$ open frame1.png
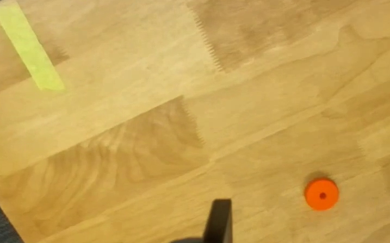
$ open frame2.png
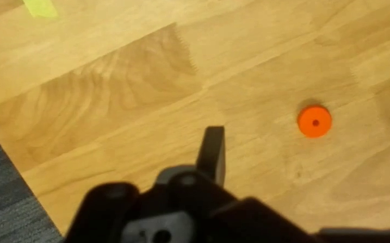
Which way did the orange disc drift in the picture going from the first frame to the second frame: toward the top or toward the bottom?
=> toward the top
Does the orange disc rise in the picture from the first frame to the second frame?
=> yes
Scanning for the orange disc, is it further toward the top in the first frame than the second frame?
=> no
